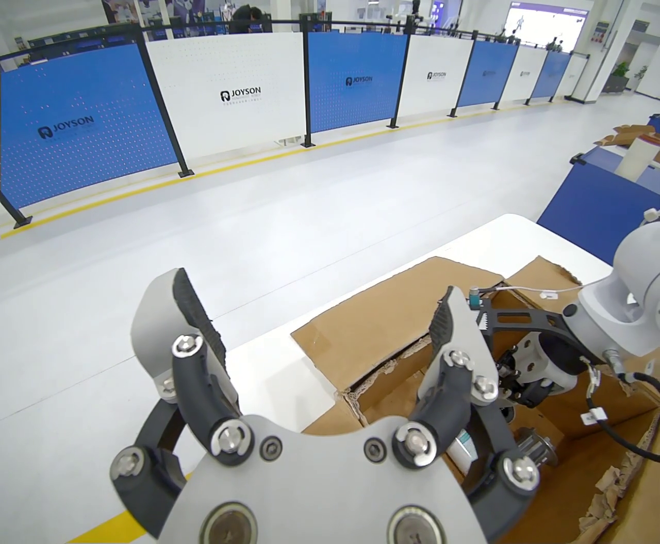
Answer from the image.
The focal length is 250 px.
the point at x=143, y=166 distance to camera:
7 ft.
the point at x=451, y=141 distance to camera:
10 ft.
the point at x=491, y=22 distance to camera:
16 ft.
